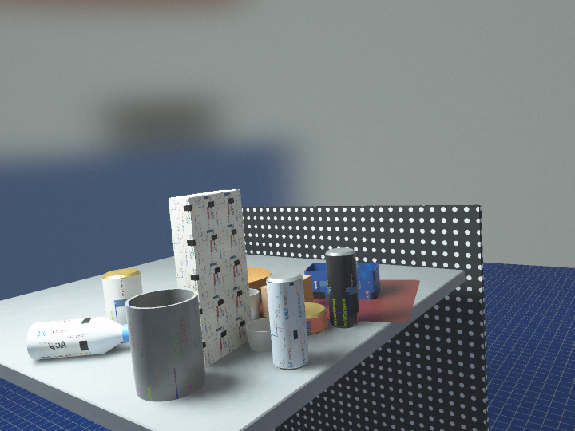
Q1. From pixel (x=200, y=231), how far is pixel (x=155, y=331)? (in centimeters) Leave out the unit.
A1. 16

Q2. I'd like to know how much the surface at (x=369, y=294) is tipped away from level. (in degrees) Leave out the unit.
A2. 90

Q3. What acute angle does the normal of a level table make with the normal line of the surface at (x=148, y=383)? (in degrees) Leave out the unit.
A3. 89

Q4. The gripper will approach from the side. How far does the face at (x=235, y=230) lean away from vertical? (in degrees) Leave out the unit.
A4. 0

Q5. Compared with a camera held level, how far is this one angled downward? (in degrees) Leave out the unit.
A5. 6

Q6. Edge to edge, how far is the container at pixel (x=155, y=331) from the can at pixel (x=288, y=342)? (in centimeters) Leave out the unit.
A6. 10

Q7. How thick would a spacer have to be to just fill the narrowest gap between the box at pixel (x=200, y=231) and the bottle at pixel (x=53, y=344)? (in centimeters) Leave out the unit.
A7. 12

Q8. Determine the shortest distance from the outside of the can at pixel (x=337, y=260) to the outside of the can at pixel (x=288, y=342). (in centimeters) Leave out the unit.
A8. 13

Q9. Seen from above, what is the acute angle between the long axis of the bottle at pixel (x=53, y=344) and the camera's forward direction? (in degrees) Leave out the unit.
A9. 88

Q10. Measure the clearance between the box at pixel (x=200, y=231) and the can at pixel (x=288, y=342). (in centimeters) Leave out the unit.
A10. 9

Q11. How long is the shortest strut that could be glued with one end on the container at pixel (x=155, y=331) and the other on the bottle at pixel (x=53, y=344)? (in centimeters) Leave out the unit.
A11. 11

